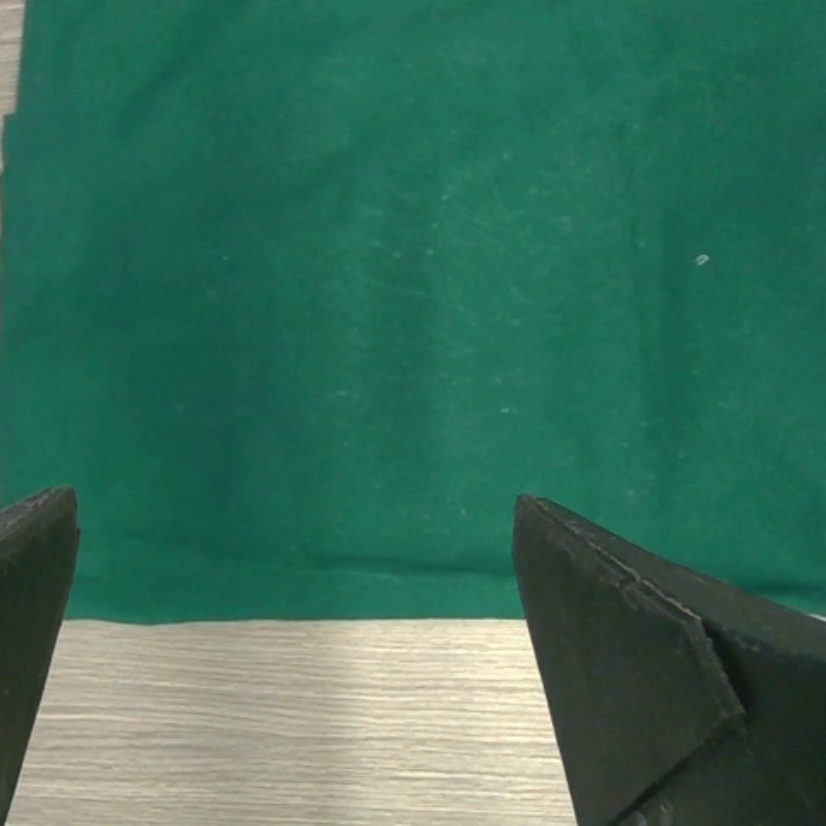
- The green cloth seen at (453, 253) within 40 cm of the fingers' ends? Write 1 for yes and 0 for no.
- 1
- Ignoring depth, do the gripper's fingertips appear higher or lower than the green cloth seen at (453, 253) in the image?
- lower
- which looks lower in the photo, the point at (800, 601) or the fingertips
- the point at (800, 601)
